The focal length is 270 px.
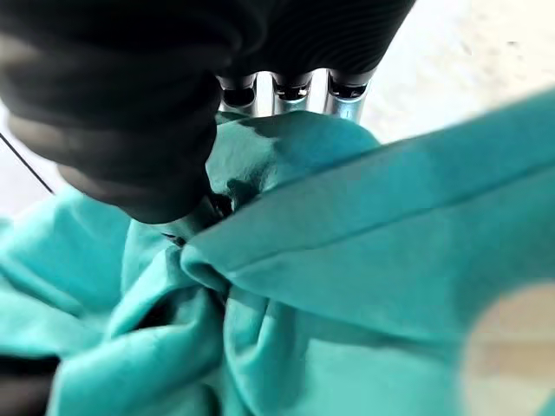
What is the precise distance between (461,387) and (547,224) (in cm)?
6.2

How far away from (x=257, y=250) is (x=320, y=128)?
0.160 feet

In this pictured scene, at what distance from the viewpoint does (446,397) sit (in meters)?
0.089

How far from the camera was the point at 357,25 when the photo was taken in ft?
0.233

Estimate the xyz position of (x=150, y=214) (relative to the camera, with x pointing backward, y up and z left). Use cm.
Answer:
(-7.7, 0.2, 3.2)

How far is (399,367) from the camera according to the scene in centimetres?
9.3

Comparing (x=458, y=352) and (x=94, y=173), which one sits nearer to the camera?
(x=94, y=173)

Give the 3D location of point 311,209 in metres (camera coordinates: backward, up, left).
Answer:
(-0.090, 0.004, -0.016)

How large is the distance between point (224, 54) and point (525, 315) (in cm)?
12.2

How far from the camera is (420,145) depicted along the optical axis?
0.301 feet

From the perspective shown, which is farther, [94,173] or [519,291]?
[519,291]

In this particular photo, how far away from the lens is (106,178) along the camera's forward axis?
0.063m

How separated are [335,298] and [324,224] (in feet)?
0.086

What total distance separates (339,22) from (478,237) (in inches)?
3.31

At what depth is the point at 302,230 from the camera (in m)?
0.090

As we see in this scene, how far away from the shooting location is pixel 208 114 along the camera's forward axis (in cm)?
6.5

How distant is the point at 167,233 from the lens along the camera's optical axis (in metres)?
0.083

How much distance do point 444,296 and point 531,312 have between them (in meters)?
0.026

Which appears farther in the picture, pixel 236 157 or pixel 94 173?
pixel 236 157

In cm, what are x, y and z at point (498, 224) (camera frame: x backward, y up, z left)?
(-9.6, -0.1, -8.2)

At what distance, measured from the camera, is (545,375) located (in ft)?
0.271
